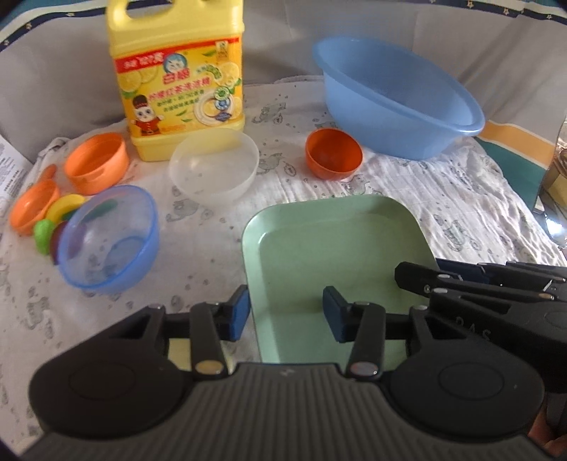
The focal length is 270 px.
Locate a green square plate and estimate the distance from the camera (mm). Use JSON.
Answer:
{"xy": [336, 255], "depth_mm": 183}

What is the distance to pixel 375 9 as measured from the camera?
316 mm

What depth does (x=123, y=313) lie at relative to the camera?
185 mm

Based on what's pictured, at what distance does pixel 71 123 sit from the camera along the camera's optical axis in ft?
1.123

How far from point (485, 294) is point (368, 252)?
0.099m

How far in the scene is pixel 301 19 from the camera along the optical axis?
342mm

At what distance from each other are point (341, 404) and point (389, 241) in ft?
0.531

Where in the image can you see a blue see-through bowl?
(108, 237)

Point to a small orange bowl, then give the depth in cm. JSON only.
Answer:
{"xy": [333, 154], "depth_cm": 30.1}

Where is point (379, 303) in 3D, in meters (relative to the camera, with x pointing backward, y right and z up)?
(-0.166, 0.063, -0.051)

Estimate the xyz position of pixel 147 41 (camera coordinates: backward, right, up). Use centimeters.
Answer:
(-18.6, -13.8, 18.5)

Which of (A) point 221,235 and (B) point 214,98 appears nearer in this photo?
(A) point 221,235

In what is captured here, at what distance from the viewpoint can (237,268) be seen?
0.730ft

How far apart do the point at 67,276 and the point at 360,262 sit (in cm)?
23.1

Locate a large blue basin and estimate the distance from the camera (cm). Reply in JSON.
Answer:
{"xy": [397, 109], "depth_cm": 24.2}

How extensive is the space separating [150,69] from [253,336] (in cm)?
27.4

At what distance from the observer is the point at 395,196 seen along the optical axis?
291mm

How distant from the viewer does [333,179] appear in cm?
28.5

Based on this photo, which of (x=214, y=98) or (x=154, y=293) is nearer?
(x=154, y=293)

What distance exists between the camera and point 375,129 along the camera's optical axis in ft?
0.987

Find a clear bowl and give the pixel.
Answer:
(214, 166)

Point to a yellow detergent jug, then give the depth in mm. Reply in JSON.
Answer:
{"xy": [177, 81], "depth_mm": 231}
